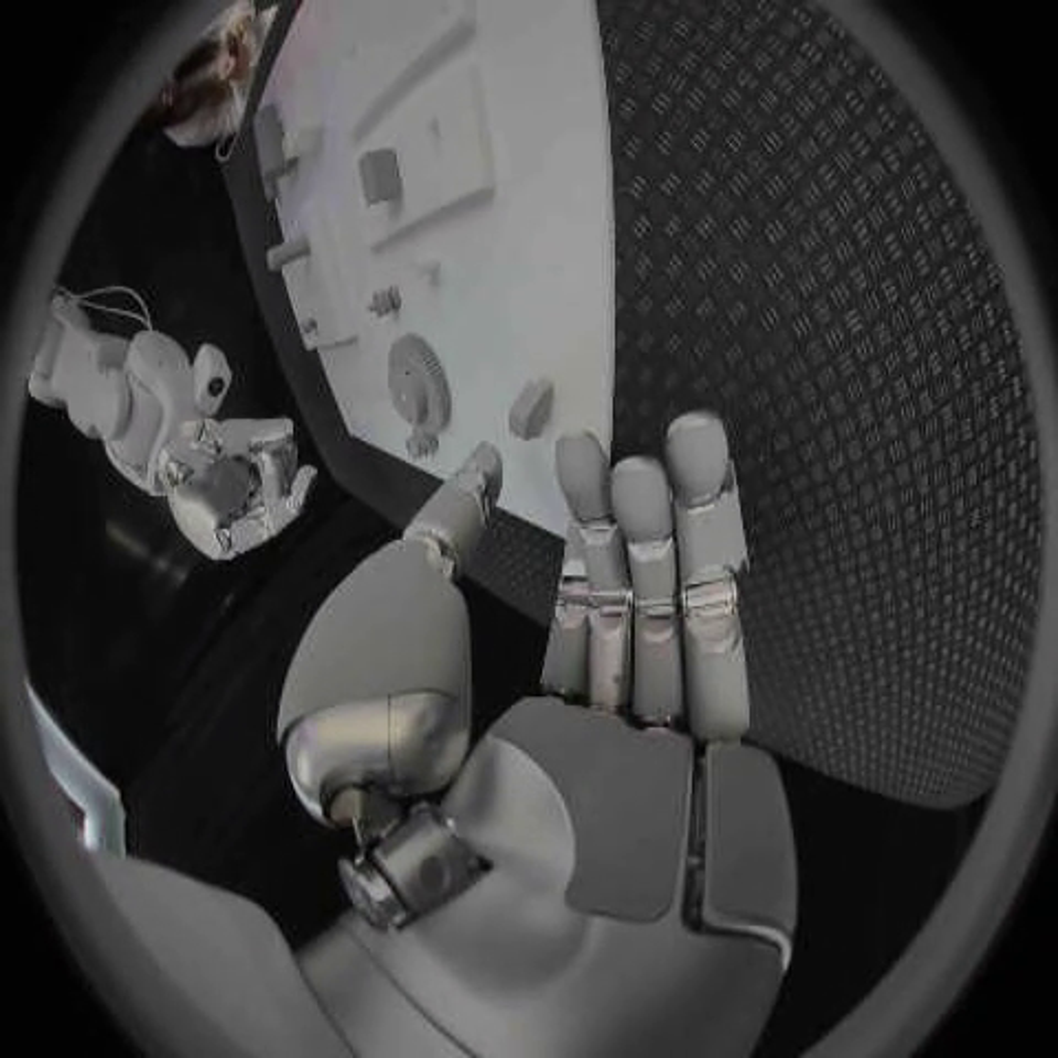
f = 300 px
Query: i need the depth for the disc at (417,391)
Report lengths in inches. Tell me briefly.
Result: Relative to the camera, the disc at (417,391) sits at a depth of 7.1 in.
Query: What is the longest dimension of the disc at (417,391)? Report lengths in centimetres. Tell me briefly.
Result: The physical length of the disc at (417,391) comes to roughly 7.4 cm.
